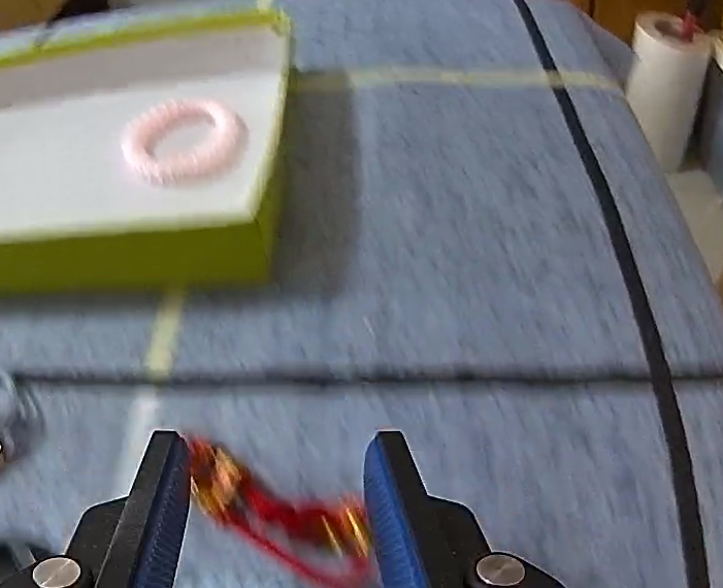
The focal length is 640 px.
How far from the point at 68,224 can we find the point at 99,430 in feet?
0.328

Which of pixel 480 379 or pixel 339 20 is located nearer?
pixel 480 379

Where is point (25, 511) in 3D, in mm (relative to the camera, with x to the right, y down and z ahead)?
(-95, 64, 157)

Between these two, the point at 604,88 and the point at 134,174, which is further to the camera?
the point at 604,88

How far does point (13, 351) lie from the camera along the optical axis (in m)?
0.195

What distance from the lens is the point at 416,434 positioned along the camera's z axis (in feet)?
0.557

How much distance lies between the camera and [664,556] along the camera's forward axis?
14.2 cm

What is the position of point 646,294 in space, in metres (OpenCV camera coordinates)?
(0.096, 0.000, 0.198)

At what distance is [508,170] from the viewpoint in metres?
0.241

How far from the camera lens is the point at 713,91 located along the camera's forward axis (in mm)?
890

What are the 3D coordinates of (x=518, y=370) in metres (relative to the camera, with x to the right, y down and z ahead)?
(0.046, 0.022, 0.181)

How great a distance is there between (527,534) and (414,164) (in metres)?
0.150

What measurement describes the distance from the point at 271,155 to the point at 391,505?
0.136 meters

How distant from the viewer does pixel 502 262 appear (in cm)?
20.9

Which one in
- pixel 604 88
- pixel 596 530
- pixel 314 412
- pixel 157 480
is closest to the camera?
pixel 157 480

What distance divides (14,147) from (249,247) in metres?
0.171

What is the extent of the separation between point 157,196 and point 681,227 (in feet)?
0.672

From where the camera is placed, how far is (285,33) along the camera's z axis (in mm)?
264

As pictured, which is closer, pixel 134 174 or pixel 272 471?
pixel 272 471

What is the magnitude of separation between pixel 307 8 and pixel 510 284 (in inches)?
9.19

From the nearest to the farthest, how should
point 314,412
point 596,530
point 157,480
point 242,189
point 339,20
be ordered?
1. point 157,480
2. point 596,530
3. point 314,412
4. point 242,189
5. point 339,20

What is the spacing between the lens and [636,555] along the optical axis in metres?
0.142

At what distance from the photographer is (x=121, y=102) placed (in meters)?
0.294
